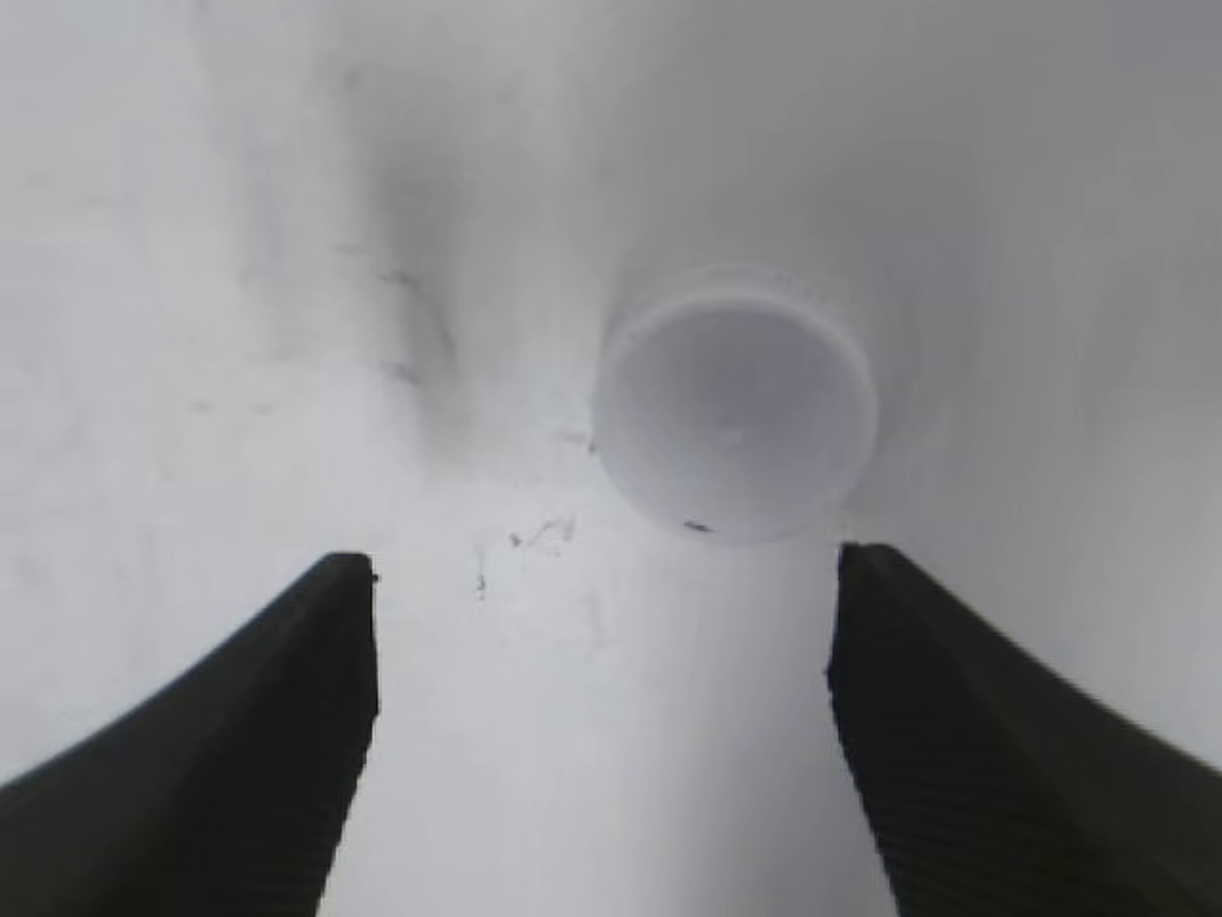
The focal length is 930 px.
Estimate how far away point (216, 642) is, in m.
0.168
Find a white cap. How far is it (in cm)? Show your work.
Pixel: (736, 411)
Endpoints: (611, 343), (862, 469)
Apparent span = √((862 − 611)² + (469 − 343)²) = 281 px
Actual span ≈ 3.8 cm
Depth = focal length × actual span ÷ apparent span = 930 × 3.8 ÷ 281 = 12.6 cm
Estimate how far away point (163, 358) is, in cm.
14.3
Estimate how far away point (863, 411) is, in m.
0.125
